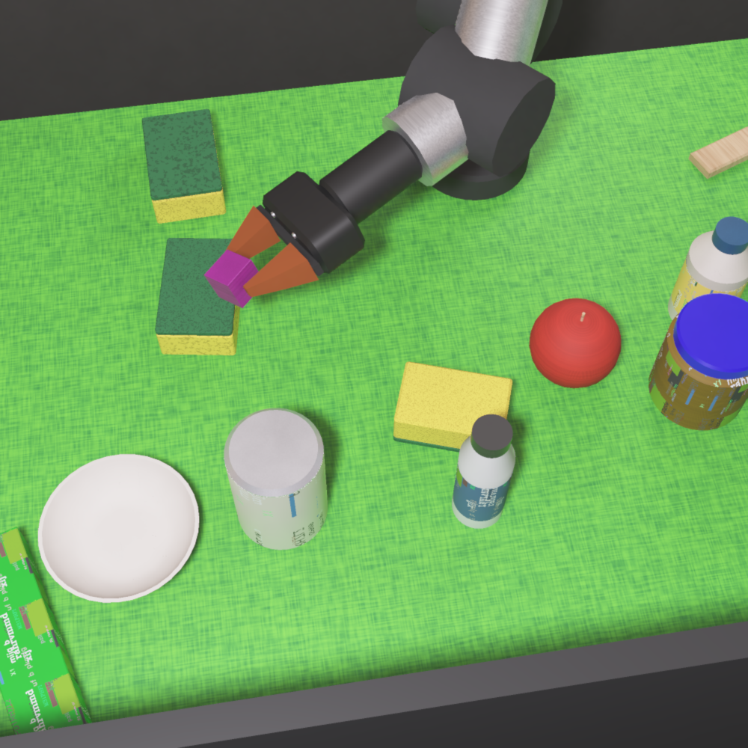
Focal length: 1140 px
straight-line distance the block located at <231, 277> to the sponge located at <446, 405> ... 21 centimetres
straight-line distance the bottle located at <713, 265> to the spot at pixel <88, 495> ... 55 centimetres
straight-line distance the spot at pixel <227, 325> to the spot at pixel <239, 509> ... 18 centimetres
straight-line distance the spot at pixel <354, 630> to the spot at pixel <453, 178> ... 44 centimetres
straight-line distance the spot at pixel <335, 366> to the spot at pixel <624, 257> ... 30 centimetres
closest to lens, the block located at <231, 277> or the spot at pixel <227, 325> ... the block located at <231, 277>
